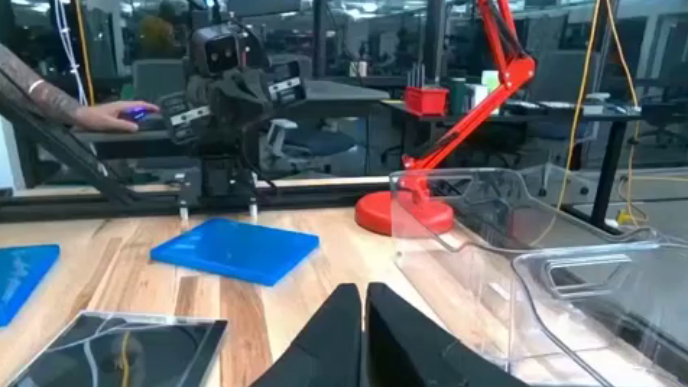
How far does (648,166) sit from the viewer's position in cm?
467.2

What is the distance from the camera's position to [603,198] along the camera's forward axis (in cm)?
320.2

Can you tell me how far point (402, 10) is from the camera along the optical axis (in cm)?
381.6

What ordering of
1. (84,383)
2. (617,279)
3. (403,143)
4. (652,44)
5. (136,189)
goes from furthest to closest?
(652,44) → (403,143) → (136,189) → (617,279) → (84,383)

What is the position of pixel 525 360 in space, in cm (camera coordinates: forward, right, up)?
(39.9, 15.4, -14.3)

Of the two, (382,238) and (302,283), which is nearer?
(302,283)

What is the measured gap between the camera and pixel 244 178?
2.429 feet

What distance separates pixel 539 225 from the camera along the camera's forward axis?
0.64m

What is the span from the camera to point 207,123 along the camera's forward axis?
1.841 feet

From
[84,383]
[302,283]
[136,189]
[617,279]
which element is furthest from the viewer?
[136,189]

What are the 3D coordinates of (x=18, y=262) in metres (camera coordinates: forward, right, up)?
(0.513, -0.380, -0.080)

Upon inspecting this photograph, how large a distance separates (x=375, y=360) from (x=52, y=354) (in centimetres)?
39.6

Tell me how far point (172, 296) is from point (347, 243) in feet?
0.83

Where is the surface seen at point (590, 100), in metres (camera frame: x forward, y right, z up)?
(3.005, 1.511, 0.569)

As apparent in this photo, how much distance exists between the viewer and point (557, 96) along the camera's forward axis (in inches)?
139.96

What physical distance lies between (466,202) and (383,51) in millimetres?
3344

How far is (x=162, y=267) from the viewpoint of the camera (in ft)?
1.79

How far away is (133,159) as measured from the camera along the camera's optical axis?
41.14 inches

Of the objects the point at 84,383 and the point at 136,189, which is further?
the point at 136,189

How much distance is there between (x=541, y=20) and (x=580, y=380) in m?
4.22

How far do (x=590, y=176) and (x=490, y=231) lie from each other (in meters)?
3.58

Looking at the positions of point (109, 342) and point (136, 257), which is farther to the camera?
point (136, 257)

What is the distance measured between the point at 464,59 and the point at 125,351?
3842mm
